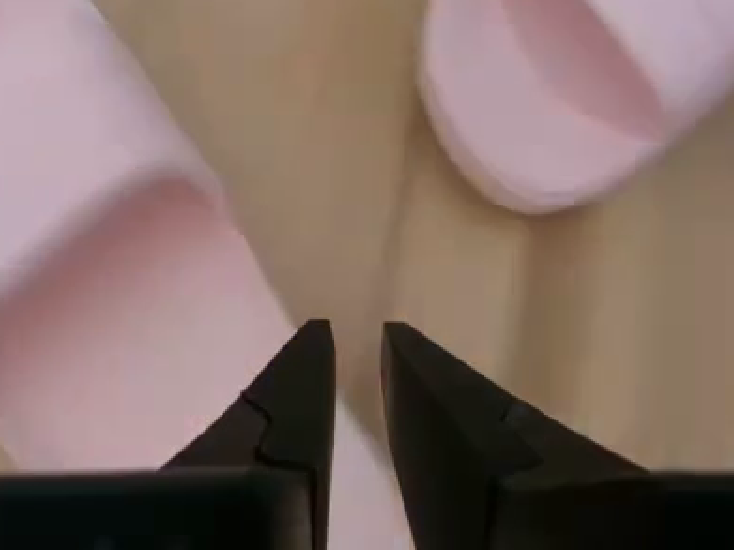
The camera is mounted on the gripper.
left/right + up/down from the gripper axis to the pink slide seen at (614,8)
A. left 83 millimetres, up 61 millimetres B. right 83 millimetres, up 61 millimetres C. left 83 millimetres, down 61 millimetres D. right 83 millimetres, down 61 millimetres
B. right 83 millimetres, up 61 millimetres
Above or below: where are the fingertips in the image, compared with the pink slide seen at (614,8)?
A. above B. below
B. below
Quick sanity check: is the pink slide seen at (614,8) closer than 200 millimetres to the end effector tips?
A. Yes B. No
A. Yes
